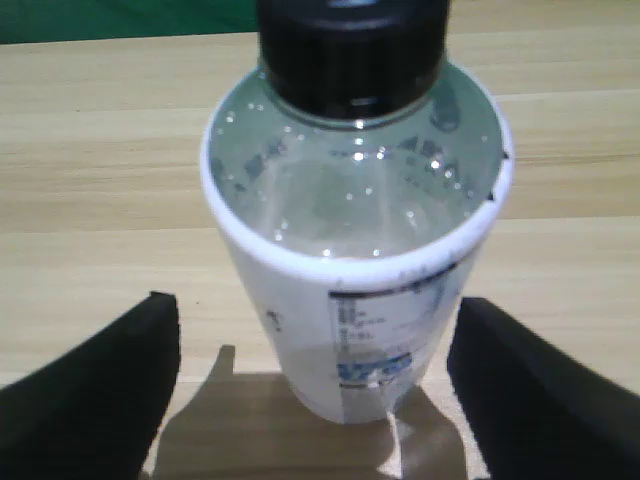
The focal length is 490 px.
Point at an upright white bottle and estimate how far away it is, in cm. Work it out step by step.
Pixel: (355, 230)
Edge pixels: (212, 212), (498, 212)
Size in the image = 498 − 212 = 286 px
Actual size ≈ 5.4 cm
Distance from the camera = focal length × actual size ÷ size in the image = 490 × 5.4 ÷ 286 = 9.3 cm
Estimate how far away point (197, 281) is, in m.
0.255
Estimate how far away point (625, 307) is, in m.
0.232
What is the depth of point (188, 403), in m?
0.223
